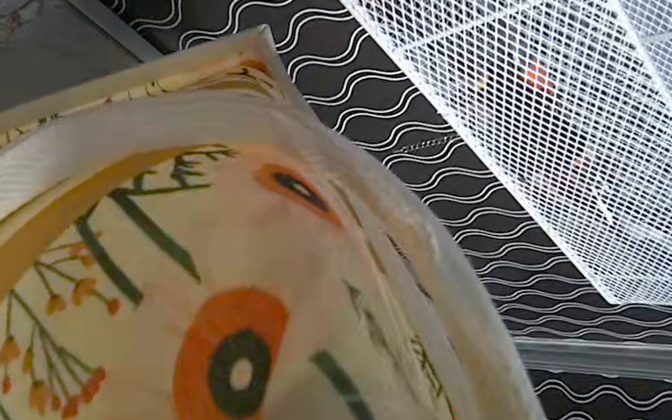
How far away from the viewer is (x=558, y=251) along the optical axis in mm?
746

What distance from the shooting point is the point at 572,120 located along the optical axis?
31.8 centimetres

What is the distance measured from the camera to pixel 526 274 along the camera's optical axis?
0.818 m

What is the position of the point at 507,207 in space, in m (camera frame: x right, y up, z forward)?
(0.192, 0.006, 0.689)

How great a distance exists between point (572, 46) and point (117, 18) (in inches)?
16.34

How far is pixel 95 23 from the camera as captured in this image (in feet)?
1.618

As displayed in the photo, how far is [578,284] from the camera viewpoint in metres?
0.807

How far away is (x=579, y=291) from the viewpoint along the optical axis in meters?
0.820

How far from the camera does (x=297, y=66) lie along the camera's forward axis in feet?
1.803

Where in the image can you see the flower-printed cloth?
(77,303)

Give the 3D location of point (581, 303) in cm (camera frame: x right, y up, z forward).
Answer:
(33.2, -11.8, 85.1)

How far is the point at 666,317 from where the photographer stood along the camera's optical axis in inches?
32.46

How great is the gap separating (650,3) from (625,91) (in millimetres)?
111

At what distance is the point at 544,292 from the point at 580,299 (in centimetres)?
4.5

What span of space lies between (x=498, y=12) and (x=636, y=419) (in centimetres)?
80.9
